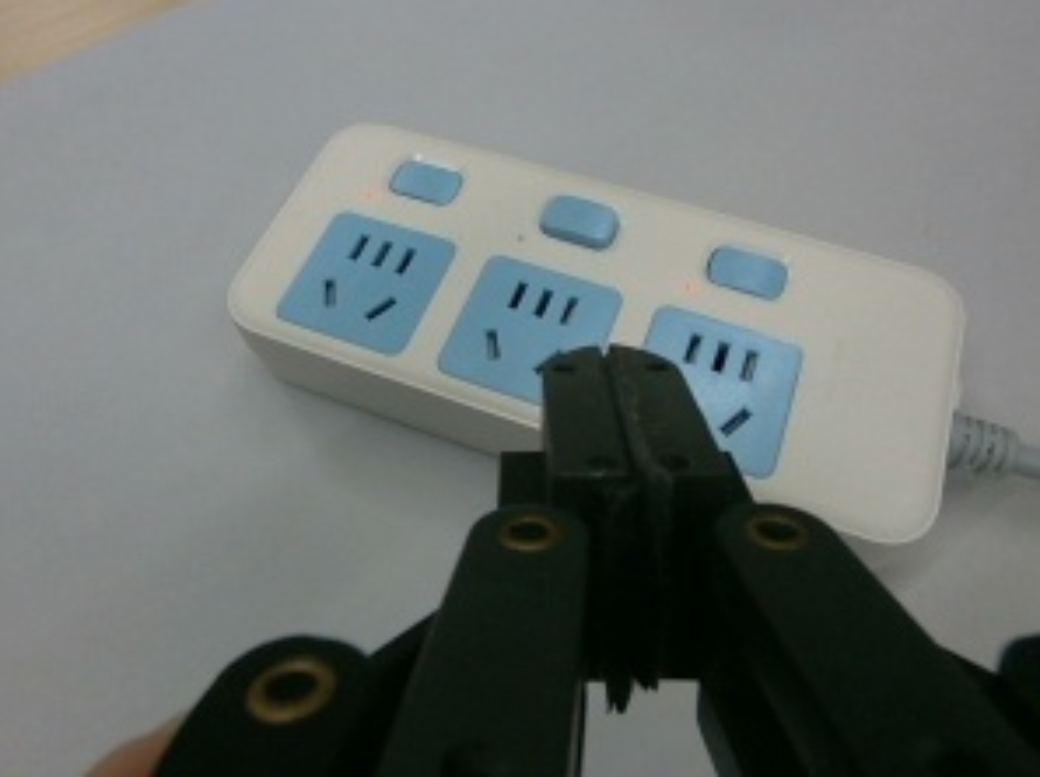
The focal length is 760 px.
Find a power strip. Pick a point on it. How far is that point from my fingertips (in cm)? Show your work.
Where the fingertips would meet: pixel (607, 407), depth ≈ 11.4 cm
Power strip: pixel (453, 260), depth ≈ 18.5 cm
Forward = object depth - fingertip depth = 18.5 - 11.4 = 7.1 cm
Right of the fingertips ≈ -3.1 cm
Down from the fingertips ≈ -3.1 cm
Total distance = √(forward² + right² + down²) = √(7.1² + (-3.1)² + (-3.1)²) = 8.3 cm
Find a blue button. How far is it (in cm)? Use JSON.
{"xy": [583, 222], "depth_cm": 18.7}
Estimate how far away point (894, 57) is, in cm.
26.0
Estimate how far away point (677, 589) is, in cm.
8.0
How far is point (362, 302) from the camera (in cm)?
18.0
